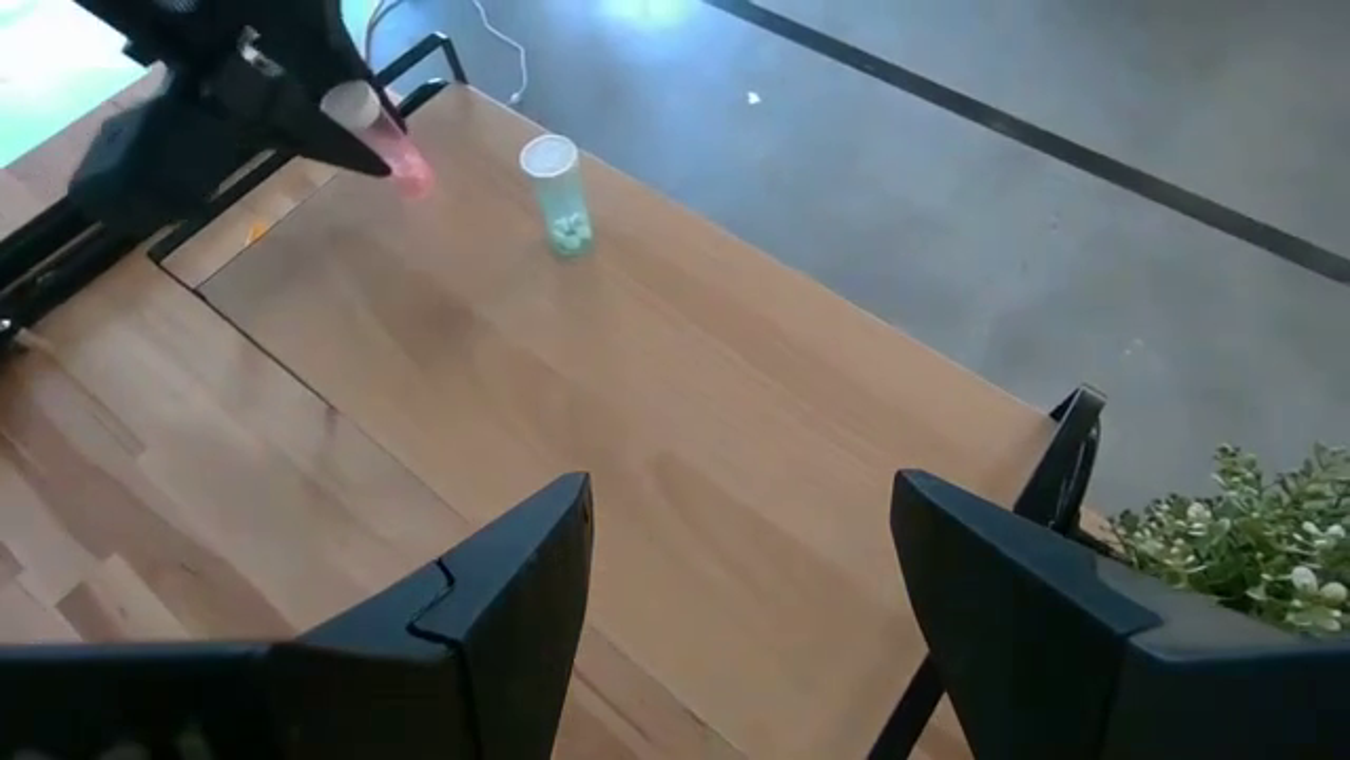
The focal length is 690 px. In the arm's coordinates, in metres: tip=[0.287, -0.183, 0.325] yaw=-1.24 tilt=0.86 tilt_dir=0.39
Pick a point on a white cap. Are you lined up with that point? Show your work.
White cap: pixel (551, 150)
Going straight down, the gripper lands at: (752, 656)
Offset right in the image ≈ -0.083 m
Offset up in the image ≈ 0.211 m
Image right, in the arm's axes = (cos(yaw), sin(yaw)) = (cos(-1.24), sin(-1.24)) = (0.325, -0.946)
Image up, in the arm's axes = (-sin(yaw), cos(yaw)) = (0.946, 0.325)
Move = offset right · image right + offset up · image up = -0.083 · (0.325, -0.946) + 0.211 · (0.946, 0.325) = (0.173, 0.147) m
New position = tip + move = (0.287, -0.183) + (0.173, 0.147) = (0.460, -0.036) m
Length of the move = √(0.173² + 0.147²) = 0.227 m
Lined up (within 0.02 m)? 0.227 ≥ 0.02, so no
